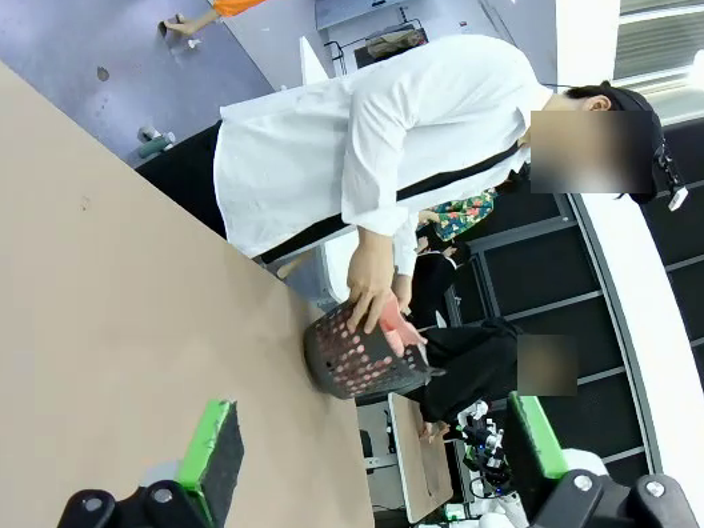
How far from the camera would you say point (247, 70) is? Use centimeters. Approx. 354.7 centimetres.
Tell me the distance from the viewpoint to point (655, 88). Use centimeters. Approx. 395.8 centimetres.
What's the camera depth reading for point (474, 47)? Use centimeters. Approx. 82.3 centimetres.
From where this photo was taken, how far away is point (647, 443)? Use centimeters. Approx. 373.0 centimetres.
What is the depth value of point (232, 170)? Use centimeters. Approx. 91.4 centimetres.
How far does the camera sit from point (284, 468)? Use centimeters. Approx. 82.0 centimetres.
